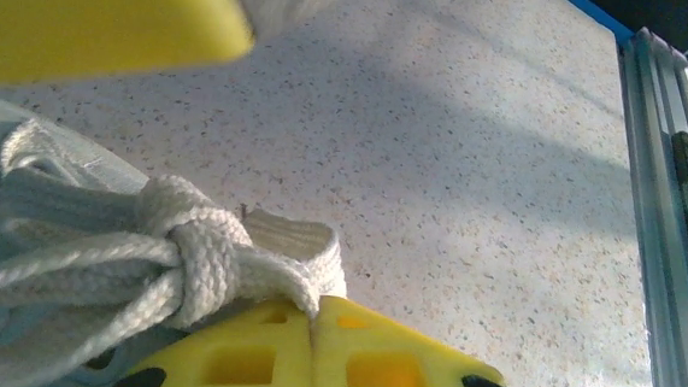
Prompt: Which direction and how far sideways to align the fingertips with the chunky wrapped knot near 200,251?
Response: For the chunky wrapped knot near 200,251: 19mm left.

